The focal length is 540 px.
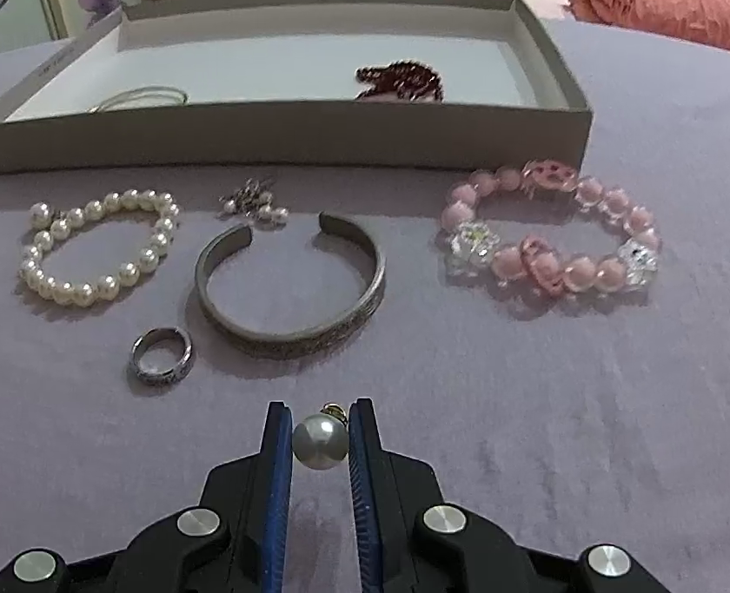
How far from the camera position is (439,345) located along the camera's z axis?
0.17m

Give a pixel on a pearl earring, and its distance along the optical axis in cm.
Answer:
(320, 441), 12.2 cm

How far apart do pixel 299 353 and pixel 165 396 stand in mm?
45

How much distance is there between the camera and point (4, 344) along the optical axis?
0.562 feet

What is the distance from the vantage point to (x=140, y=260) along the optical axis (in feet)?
0.64

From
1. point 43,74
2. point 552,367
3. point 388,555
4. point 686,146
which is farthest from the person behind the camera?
point 43,74

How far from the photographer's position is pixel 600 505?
5.14 inches

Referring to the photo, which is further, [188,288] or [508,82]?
[508,82]

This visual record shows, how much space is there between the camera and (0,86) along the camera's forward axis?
36.9cm

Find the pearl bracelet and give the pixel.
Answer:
(101, 259)

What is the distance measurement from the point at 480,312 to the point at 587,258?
47 mm

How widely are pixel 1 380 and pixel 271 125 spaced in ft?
0.50

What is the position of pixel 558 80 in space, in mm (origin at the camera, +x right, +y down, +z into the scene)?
(105, -114, 257)

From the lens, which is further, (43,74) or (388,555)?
(43,74)

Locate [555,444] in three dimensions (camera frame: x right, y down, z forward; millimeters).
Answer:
(55, 43, 144)

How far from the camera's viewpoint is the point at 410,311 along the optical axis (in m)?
0.18

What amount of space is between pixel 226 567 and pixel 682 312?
18.0 cm

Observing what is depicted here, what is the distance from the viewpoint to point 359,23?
1.195 ft

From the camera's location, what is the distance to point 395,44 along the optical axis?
1.133 feet
